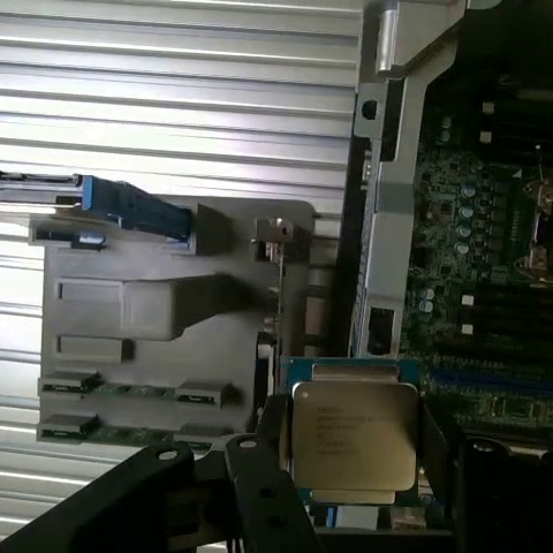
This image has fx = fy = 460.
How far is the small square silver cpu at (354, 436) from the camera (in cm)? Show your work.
Actual size ≈ 3.6 cm
Opposite edges: (354, 381), (354, 502)
Size in the image = 502 - 381 = 121 px
Depth = focal length × actual size / size in the image = 460 × 3.6 / 121 = 13.7 cm
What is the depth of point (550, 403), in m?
0.336
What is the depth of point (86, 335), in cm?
36.4
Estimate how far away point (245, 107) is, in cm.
36.1
